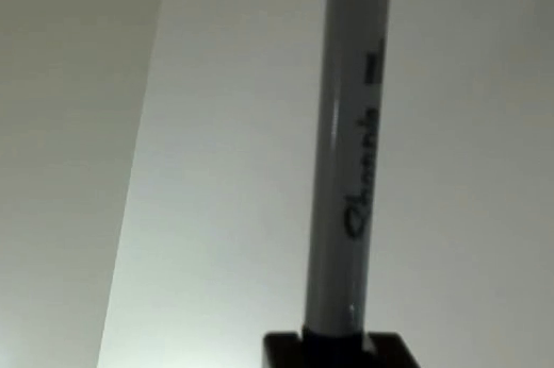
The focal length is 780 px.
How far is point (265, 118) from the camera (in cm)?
142.5
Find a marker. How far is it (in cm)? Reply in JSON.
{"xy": [348, 135], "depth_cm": 14.5}
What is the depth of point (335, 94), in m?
0.144
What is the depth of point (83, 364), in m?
1.817
